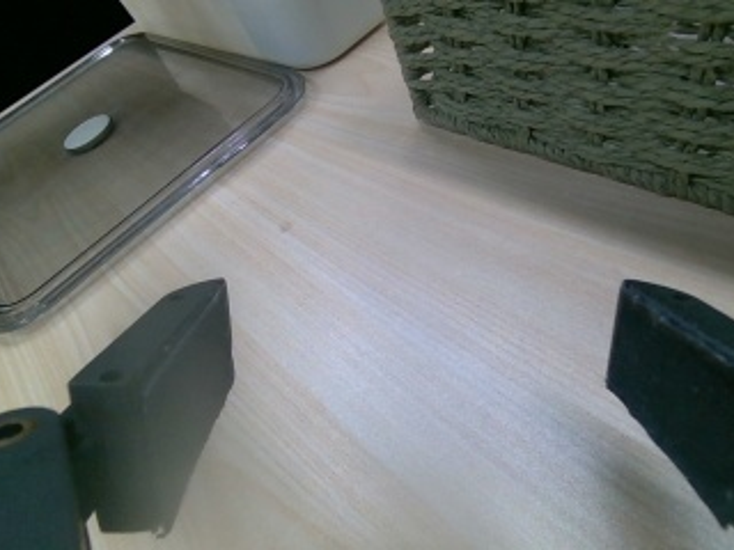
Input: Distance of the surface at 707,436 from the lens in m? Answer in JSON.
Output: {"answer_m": 0.070}
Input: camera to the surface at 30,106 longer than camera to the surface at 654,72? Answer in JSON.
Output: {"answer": true}
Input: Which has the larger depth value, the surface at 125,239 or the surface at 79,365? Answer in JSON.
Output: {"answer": "surface at 125,239"}
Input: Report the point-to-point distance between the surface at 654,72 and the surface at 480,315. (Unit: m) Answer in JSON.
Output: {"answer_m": 0.082}
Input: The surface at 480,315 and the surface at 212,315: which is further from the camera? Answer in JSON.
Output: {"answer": "surface at 480,315"}
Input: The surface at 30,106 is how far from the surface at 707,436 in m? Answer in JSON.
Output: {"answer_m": 0.525}
